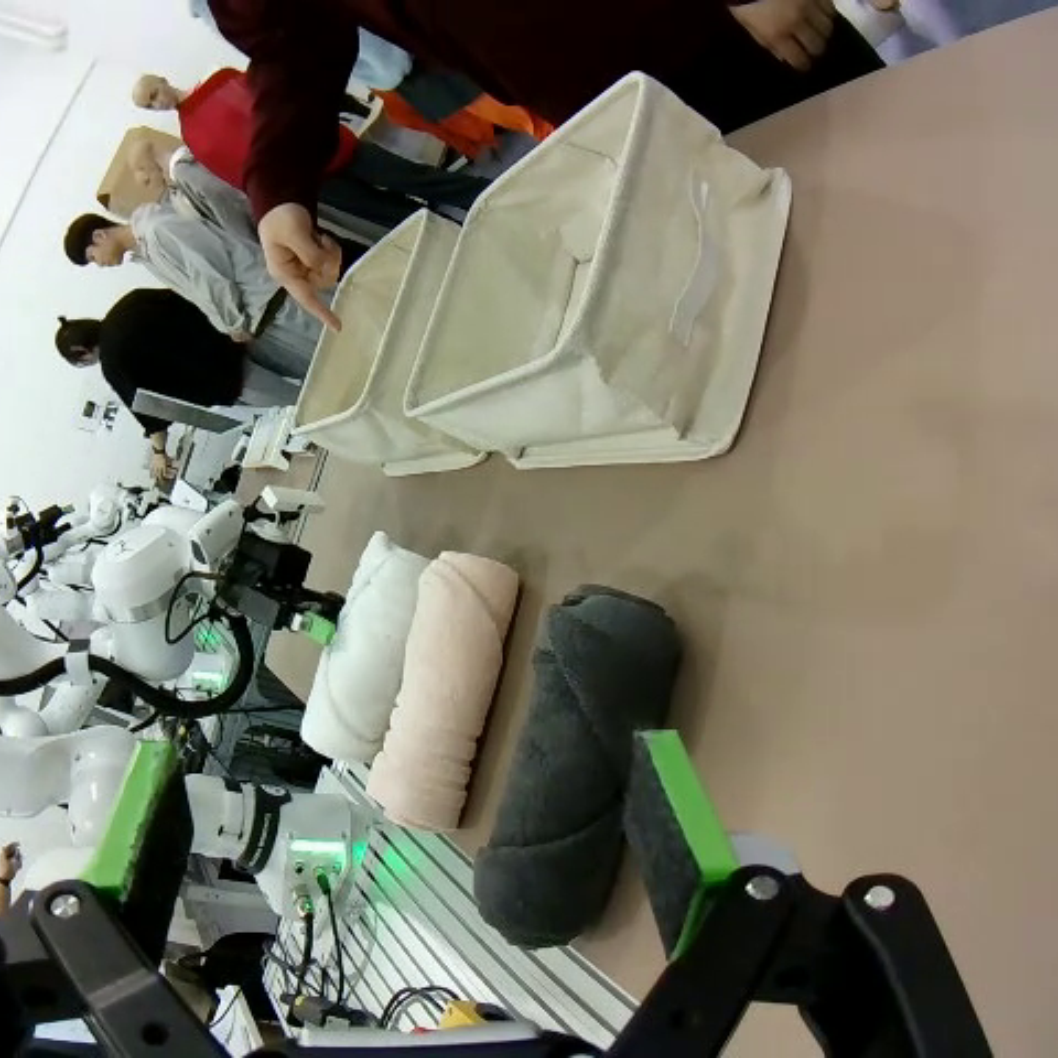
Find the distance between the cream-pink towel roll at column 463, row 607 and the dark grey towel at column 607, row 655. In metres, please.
0.195 metres.
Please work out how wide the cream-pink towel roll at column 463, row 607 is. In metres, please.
0.071 metres.
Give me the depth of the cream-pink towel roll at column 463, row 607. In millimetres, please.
601 millimetres.
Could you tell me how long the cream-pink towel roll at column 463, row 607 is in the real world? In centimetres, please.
21.2 centimetres.
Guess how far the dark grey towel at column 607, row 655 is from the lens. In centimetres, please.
41.8 centimetres.
